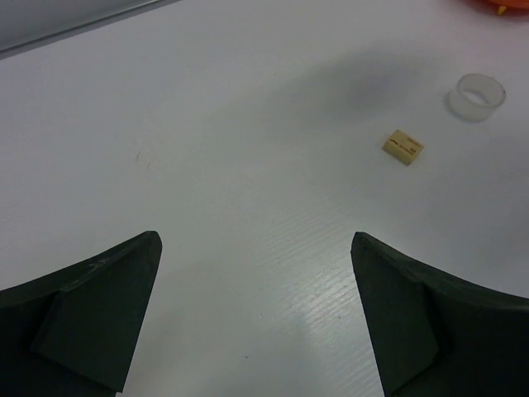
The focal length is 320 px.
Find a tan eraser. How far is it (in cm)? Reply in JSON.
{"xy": [399, 145], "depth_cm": 31.6}
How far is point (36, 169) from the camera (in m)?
0.32
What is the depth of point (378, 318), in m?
0.12
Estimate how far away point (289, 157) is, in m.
0.32
